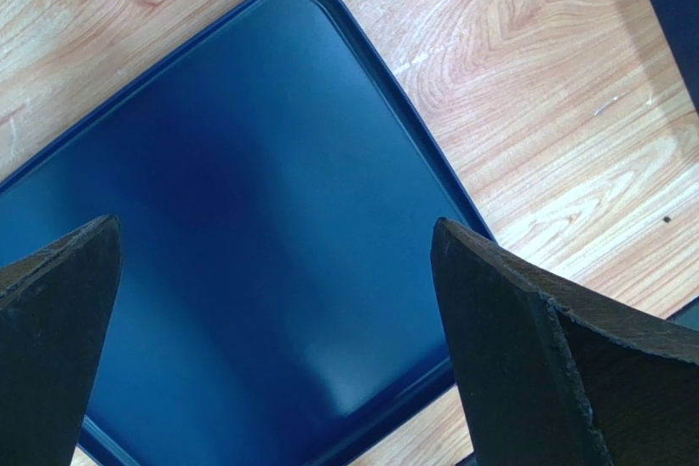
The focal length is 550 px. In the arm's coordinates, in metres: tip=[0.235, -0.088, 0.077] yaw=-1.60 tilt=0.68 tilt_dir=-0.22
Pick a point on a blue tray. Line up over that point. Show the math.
Blue tray: at (257, 158)
Where the gripper would land: (249, 177)
Gap right in the picture ≈ 0.003 m
Gap up in the picture ≈ 0.007 m
Picture right, in the arm's axes = (cos(yaw), sin(yaw)) = (cos(-1.60), sin(-1.60)) = (-0.029, -1.000)
Picture up, in the arm's axes = (-sin(yaw), cos(yaw)) = (1.000, -0.029)
Move = gap right · picture right + gap up · picture up = 0.003 · (-0.029, -1.000) + 0.007 · (1.000, -0.029) = (0.007, -0.003) m
Goal = tip + move = (0.235, -0.088) + (0.007, -0.003) = (0.242, -0.091) m
Length of the move = √(0.007² + (-0.003)²) = 0.008 m
Lined up before the move (within 0.02 m)? 0.008 < 0.02, so yes
